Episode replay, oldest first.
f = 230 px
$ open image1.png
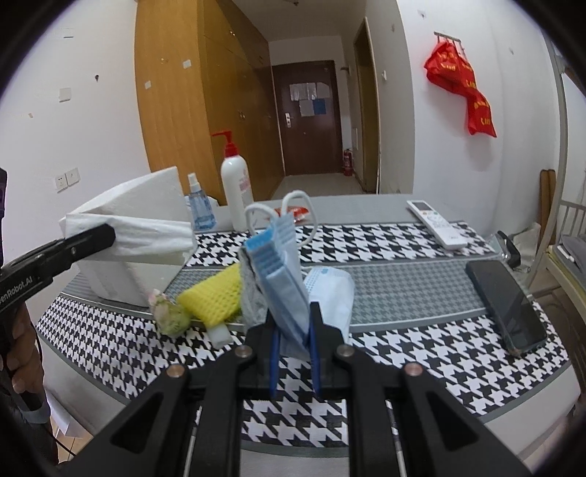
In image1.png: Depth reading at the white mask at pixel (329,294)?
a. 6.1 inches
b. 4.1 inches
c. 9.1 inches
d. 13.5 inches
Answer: a
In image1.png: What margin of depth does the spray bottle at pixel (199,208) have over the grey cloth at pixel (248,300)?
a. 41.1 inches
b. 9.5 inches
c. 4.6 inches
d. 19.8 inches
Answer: b
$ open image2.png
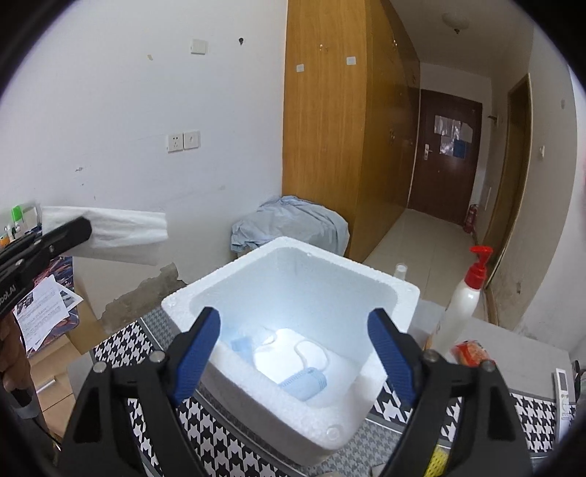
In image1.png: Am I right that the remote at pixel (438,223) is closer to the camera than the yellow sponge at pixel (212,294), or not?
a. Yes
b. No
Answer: b
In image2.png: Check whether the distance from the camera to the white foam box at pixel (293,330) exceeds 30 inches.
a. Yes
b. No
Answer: b
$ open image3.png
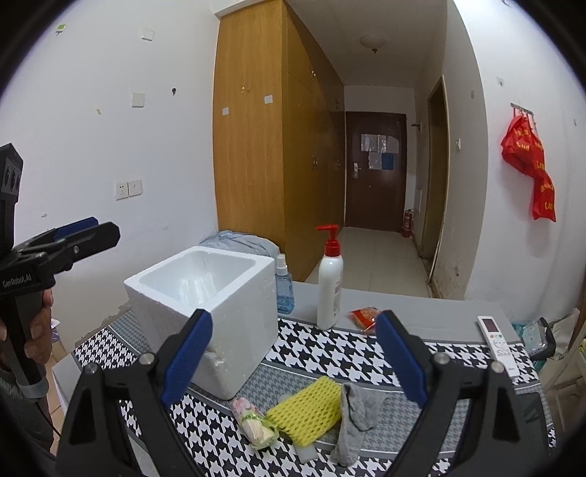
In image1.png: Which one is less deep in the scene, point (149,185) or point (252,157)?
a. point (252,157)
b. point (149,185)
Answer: b
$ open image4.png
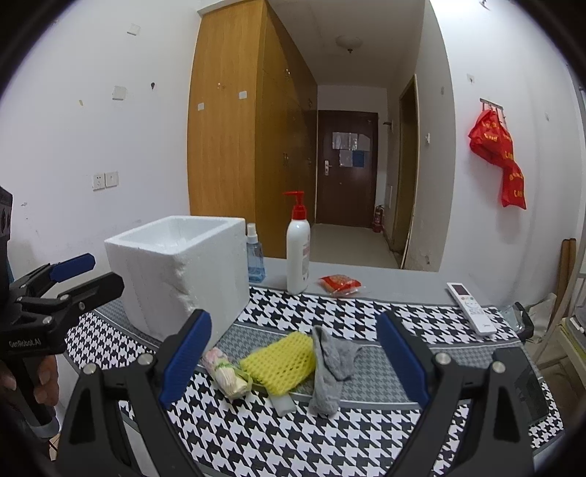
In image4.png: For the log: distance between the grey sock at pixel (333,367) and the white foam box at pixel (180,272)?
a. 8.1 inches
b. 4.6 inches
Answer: a
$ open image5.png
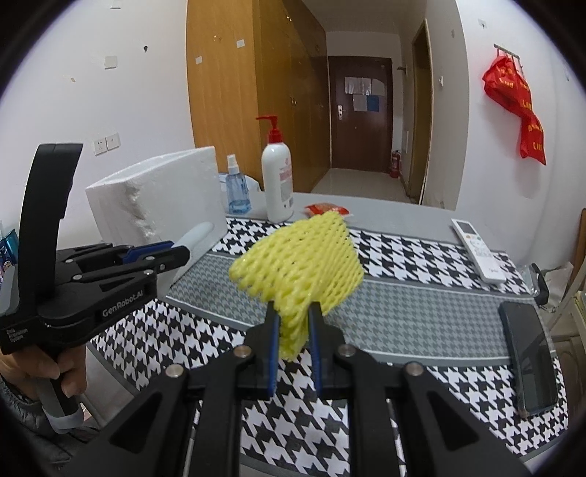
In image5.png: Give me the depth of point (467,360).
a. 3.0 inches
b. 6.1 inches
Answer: b
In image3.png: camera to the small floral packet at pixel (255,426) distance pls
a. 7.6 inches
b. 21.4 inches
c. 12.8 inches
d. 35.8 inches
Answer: a
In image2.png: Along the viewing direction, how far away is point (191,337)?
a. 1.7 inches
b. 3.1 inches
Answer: b
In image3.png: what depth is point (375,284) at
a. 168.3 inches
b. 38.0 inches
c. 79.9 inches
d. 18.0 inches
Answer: c
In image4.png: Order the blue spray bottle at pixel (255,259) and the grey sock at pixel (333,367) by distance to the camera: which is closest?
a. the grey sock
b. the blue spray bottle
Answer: a
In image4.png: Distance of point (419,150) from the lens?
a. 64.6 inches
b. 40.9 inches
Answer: a
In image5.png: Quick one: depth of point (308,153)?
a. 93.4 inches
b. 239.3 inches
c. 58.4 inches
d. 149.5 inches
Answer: a
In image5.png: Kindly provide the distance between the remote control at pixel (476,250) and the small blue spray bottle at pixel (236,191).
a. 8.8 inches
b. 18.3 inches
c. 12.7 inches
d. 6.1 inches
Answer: b
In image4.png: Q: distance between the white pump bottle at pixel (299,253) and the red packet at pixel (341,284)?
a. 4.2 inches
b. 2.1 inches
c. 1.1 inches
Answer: a
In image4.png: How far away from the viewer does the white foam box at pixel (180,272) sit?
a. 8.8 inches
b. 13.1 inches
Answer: a
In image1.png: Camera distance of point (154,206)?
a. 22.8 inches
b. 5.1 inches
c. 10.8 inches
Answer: c
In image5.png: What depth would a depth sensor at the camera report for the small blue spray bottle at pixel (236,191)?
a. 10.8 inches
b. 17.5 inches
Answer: b
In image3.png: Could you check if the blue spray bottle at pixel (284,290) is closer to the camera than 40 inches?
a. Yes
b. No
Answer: a
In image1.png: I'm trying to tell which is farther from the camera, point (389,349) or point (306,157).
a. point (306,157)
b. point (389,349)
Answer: a
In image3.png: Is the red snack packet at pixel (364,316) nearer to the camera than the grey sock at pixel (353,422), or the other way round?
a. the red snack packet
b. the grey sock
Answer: b
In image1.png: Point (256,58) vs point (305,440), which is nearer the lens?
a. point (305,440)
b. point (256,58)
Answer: a
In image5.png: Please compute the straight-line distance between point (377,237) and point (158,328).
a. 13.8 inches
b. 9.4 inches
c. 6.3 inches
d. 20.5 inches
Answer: a
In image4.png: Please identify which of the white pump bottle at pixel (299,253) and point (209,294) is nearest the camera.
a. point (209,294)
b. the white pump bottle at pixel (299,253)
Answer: a
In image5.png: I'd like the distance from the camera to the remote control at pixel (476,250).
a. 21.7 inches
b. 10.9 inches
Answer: b
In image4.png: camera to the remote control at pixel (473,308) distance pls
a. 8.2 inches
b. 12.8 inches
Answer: b
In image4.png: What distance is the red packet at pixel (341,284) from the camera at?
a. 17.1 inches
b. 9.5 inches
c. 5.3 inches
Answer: a
